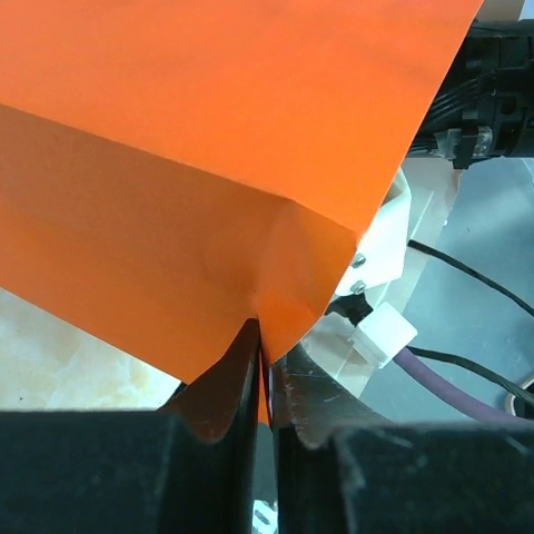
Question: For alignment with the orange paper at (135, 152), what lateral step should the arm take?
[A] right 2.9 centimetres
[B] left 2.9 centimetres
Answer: [B] left 2.9 centimetres

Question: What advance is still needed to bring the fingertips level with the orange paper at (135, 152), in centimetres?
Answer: 0.6 centimetres

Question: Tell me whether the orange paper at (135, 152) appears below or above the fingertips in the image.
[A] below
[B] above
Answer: [B] above

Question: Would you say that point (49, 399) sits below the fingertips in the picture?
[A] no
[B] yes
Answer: [B] yes

